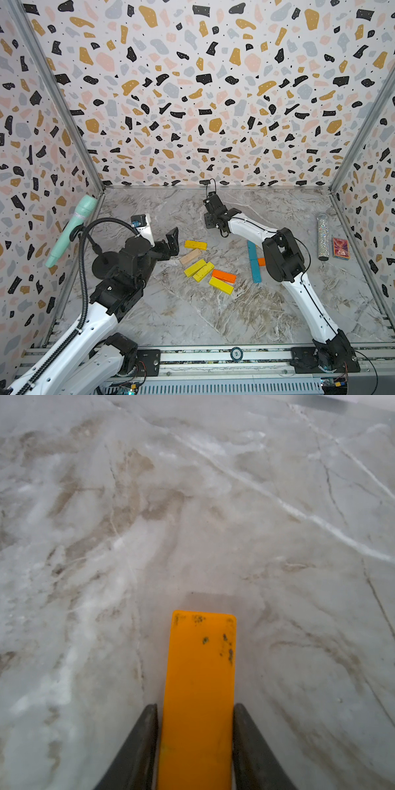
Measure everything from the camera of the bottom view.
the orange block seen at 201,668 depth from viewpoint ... 87 millimetres
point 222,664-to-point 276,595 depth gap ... 28 millimetres
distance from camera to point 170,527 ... 124 millimetres
